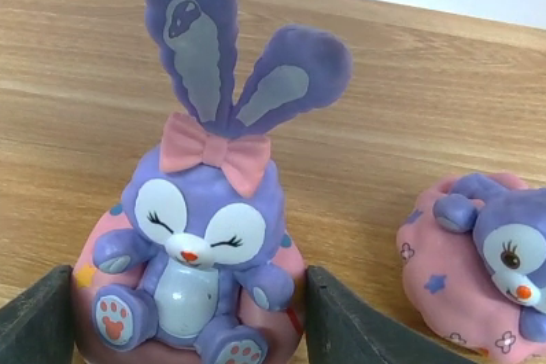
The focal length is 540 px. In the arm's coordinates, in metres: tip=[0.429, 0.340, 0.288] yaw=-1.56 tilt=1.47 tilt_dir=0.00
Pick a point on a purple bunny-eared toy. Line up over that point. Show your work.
Purple bunny-eared toy: pixel (202, 199)
Going straight down, the gripper lands at: (191, 281)
Offset right in the picture ≈ 0.001 m
Offset up in the picture ≈ -0.002 m
Picture right, in the arm's axes = (cos(yaw), sin(yaw)) = (cos(-1.56), sin(-1.56)) = (0.011, -1.000)
Picture up, in the arm's axes = (-sin(yaw), cos(yaw)) = (1.000, 0.011)
Move = offset right · picture right + offset up · picture up = 0.001 · (0.011, -1.000) + (-0.002) · (1.000, 0.011) = (-0.002, -0.001) m
New position = tip + move = (0.429, 0.340) + (-0.002, -0.001) = (0.427, 0.339) m
Length of the move = √((-0.002)² + (-0.001)²) = 0.002 m
Already lined up (within 0.02 m)? 0.002 < 0.02, so yes
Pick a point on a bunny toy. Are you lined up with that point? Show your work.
Bunny toy: pixel (509, 263)
Going straight down, the gripper lands at: (191, 281)
Offset right in the picture ≈ 0.076 m
Offset up in the picture ≈ -0.007 m, after correcting for the viewing angle (in raw pixels, the point is above the landing spot)
Picture right, in the arm's axes = (cos(yaw), sin(yaw)) = (cos(-1.56), sin(-1.56)) = (0.011, -1.000)
Picture up, in the arm's axes = (-sin(yaw), cos(yaw)) = (1.000, 0.011)
Move = offset right · picture right + offset up · picture up = 0.076 · (0.011, -1.000) + (-0.007) · (1.000, 0.011) = (-0.006, -0.076) m
New position = tip + move = (0.429, 0.340) + (-0.006, -0.076) = (0.423, 0.264) m
Length of the move = √((-0.006)² + (-0.076)²) = 0.076 m
Lined up (within 0.02 m)? 0.076 ≥ 0.02, so no
